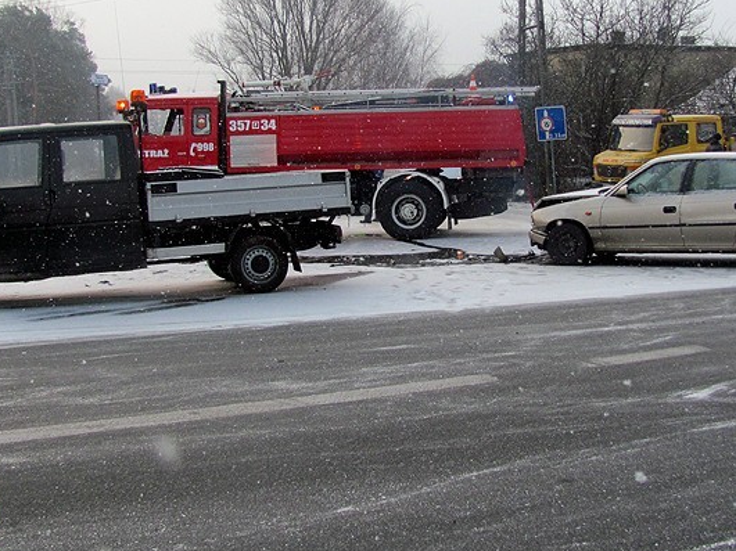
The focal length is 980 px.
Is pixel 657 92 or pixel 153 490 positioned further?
pixel 657 92

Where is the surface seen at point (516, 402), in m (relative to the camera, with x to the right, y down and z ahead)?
(0.95, 0.81, 6.26)

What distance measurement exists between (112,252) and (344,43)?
120 feet

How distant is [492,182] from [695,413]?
1307cm

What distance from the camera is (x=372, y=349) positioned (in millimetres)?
8127

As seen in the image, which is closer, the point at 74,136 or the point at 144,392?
the point at 144,392

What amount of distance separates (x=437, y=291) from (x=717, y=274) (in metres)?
3.59

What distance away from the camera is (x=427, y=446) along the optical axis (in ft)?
17.7

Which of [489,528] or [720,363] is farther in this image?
[720,363]

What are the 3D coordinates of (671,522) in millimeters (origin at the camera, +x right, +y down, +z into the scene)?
(1316, 1073, 4231)

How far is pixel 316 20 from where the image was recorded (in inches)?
1789

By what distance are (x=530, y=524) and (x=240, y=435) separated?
2.07m

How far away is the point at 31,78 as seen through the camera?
5874 centimetres

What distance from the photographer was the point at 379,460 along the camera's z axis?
5207 millimetres

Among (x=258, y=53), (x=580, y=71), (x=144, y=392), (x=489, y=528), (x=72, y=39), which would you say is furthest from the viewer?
(x=72, y=39)

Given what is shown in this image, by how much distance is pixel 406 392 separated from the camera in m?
6.62

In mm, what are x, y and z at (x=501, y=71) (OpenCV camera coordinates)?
(6030, -9276, 43873)

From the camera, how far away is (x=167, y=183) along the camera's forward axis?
11278 millimetres

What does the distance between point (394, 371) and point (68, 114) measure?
190ft

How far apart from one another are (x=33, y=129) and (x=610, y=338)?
22.2ft

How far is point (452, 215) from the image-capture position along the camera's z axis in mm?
18731

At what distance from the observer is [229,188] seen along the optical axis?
11561 millimetres

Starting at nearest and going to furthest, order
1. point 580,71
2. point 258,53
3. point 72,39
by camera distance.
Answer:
1. point 580,71
2. point 258,53
3. point 72,39
